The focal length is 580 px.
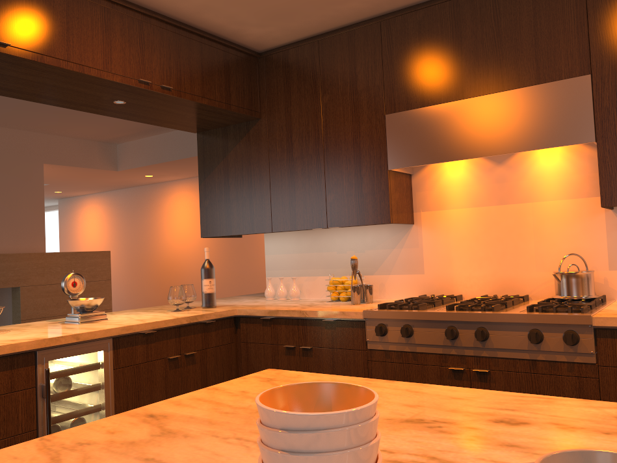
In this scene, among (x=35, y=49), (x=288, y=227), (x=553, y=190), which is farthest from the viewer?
(x=288, y=227)

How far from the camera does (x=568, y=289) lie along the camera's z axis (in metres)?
2.78

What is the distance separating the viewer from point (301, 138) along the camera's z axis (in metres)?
3.63

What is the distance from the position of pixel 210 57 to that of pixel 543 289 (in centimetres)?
233

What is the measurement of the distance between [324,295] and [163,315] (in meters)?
1.11

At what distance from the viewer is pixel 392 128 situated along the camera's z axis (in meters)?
3.26

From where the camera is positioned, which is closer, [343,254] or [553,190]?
[553,190]

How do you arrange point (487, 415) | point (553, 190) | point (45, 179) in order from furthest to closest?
point (45, 179) → point (553, 190) → point (487, 415)

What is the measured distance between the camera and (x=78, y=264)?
7840 mm

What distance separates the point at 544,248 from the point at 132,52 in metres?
2.40

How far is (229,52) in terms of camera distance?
362 cm

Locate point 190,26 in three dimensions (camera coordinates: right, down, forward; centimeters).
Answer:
(-69, -120, 338)

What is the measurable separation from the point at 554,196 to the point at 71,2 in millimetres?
2607

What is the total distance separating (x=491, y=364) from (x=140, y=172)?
733 centimetres

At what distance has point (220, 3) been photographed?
310cm

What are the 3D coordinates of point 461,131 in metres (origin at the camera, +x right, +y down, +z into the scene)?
(0.81, -0.53, 3.02)

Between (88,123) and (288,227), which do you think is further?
(88,123)

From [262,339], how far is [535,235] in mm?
1632

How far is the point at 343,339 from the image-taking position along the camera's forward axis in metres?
3.05

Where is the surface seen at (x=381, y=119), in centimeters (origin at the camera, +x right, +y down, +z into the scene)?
(42, -64, 330)

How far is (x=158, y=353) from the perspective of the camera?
118 inches

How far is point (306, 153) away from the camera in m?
3.61

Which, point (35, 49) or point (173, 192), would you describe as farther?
point (173, 192)
